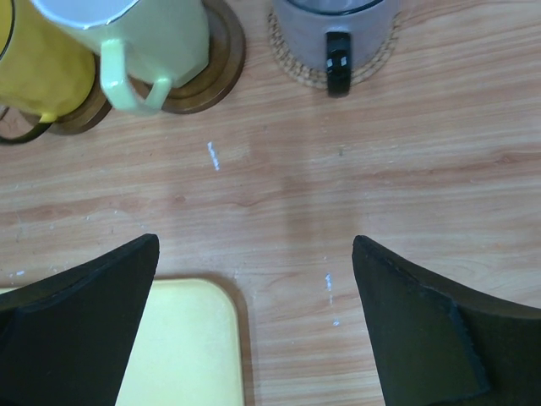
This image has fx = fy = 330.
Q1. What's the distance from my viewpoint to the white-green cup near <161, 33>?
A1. 20 centimetres

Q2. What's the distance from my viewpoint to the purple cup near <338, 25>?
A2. 19 centimetres

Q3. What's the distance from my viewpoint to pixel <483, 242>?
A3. 24 centimetres

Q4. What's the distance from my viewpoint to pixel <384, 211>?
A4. 26 centimetres

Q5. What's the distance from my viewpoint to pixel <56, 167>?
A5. 31 centimetres

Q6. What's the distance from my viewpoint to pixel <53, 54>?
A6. 25 centimetres

